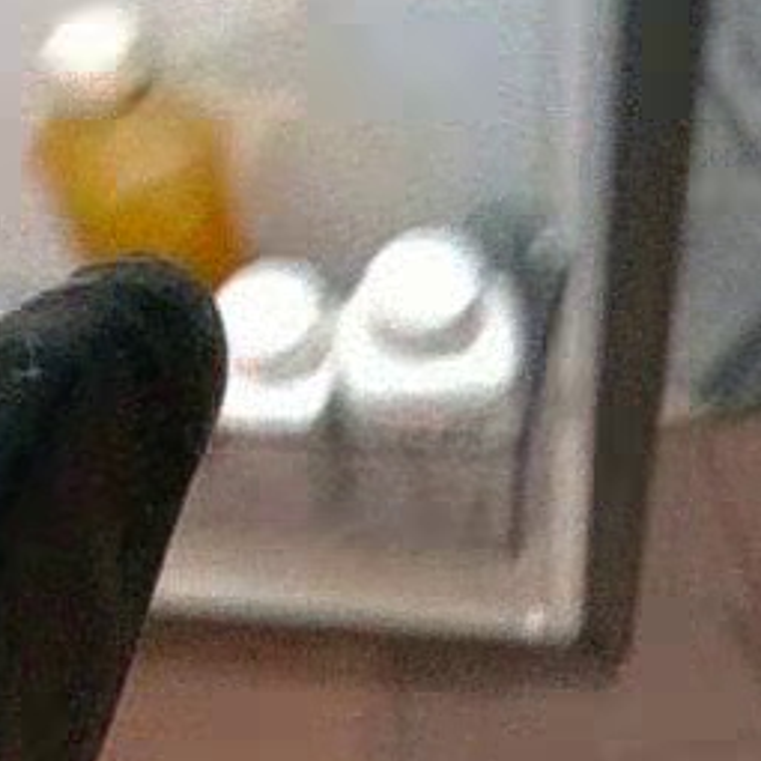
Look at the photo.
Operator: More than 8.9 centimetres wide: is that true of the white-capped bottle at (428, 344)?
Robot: no
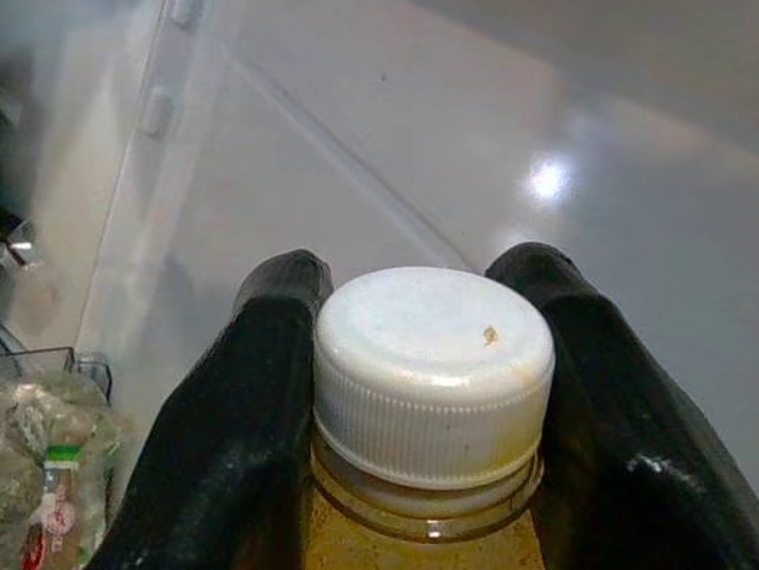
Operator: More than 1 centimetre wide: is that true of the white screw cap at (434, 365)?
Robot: yes
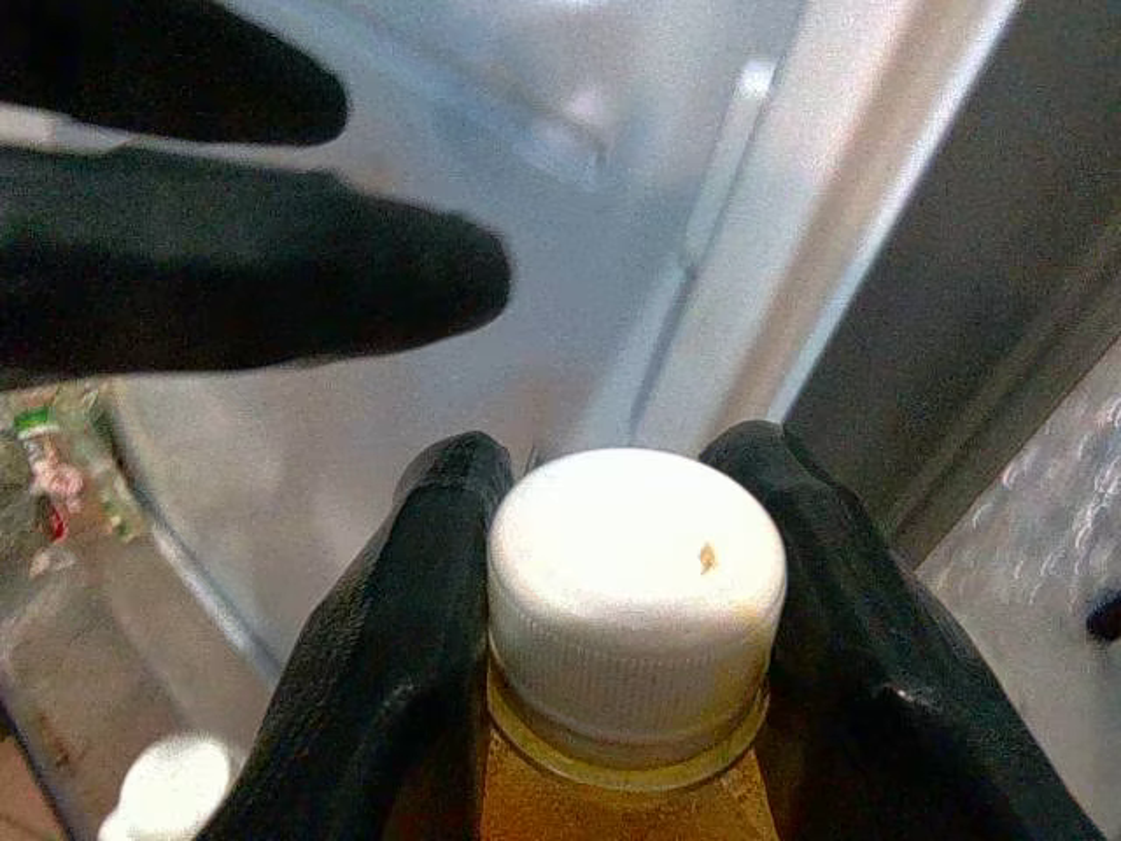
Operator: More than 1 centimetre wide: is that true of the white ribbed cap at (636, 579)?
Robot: yes
